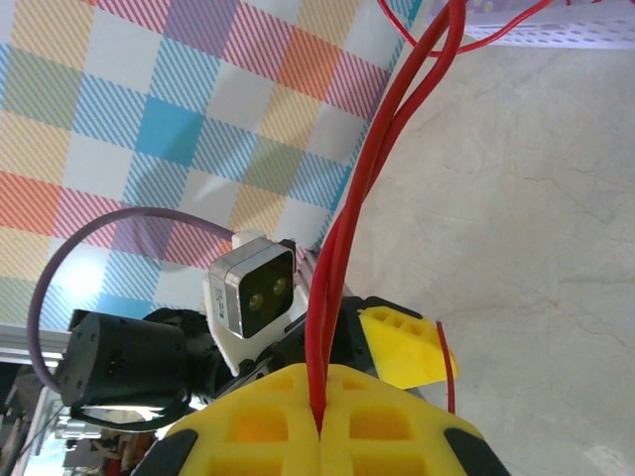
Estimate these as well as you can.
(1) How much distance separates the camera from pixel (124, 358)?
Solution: I'd estimate 9.1 inches.
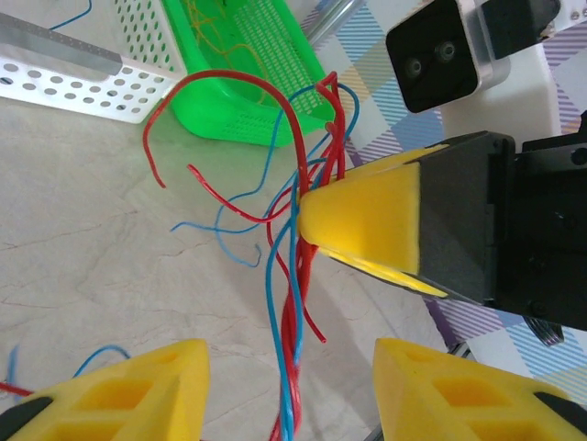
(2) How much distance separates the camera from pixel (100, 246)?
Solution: I'd estimate 11.2 inches.
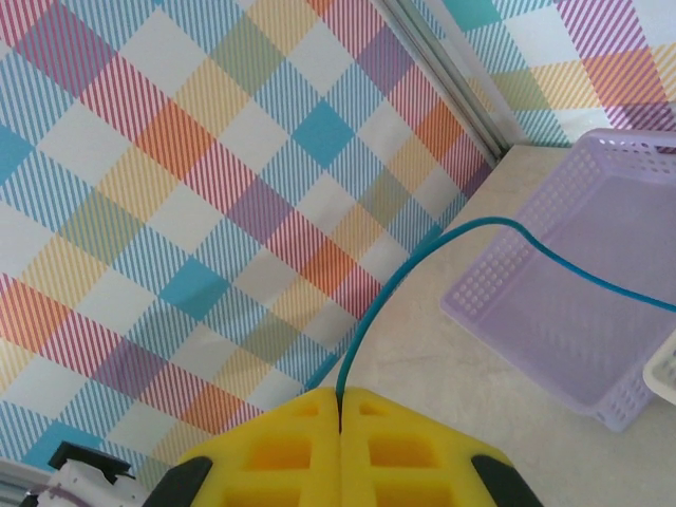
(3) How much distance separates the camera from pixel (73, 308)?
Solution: I'd estimate 25.3 inches.
